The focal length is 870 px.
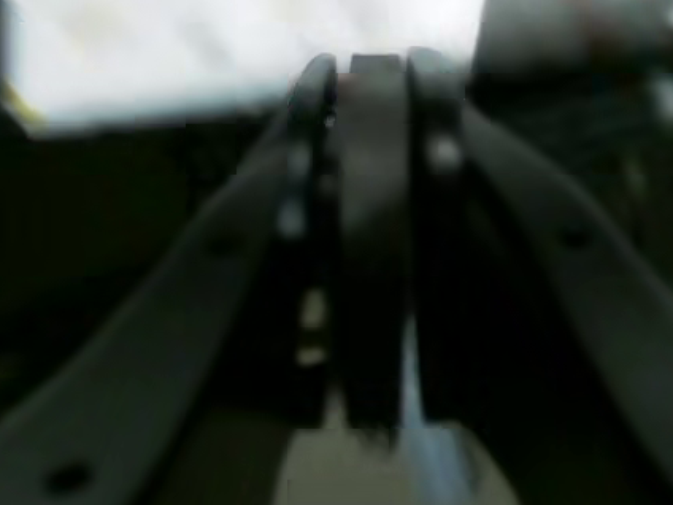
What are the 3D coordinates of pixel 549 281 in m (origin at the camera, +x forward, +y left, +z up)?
(0.076, -0.019, -0.002)

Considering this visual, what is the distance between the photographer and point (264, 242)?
8.4 cm

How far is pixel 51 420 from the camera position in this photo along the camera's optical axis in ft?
0.22

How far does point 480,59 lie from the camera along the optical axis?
185mm

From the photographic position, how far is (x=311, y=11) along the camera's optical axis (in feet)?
0.62

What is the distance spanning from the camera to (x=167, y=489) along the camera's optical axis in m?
0.06

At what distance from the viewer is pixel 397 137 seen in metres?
0.09

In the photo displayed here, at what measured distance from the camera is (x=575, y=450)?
7.5 cm

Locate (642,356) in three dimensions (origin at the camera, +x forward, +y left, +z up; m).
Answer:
(0.068, -0.024, -0.008)

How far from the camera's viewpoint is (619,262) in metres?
0.08

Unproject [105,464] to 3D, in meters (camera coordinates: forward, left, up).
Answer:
(0.062, 0.015, -0.014)

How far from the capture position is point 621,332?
2.76 inches
